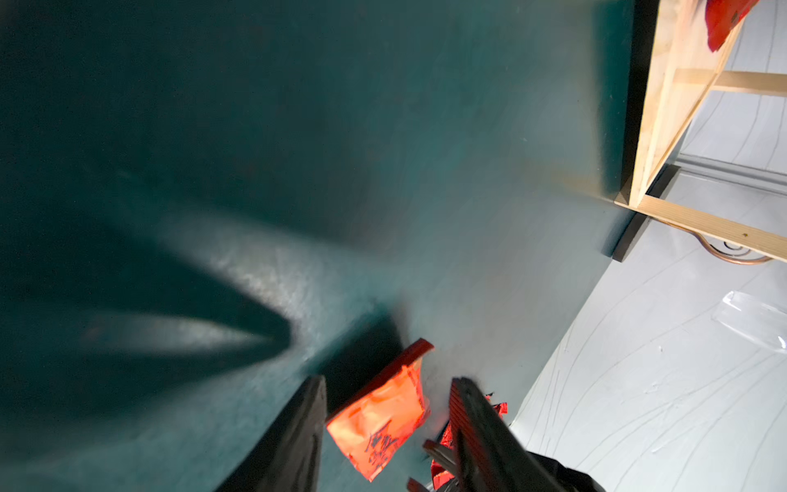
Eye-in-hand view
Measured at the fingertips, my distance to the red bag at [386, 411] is 4.3 centimetres.
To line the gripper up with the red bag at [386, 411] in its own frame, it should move 0.1 centimetres to the left and 3.9 centimetres down.
